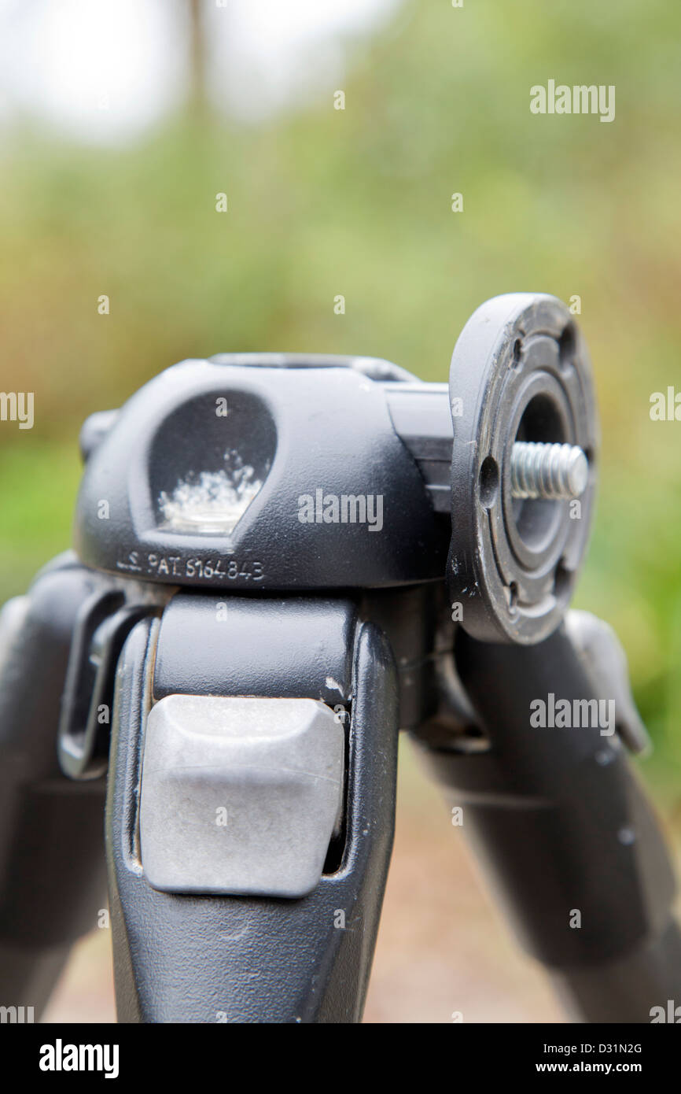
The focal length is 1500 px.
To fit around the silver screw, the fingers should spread 0.9 centimetres.
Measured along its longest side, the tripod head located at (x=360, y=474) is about 8.8 centimetres.
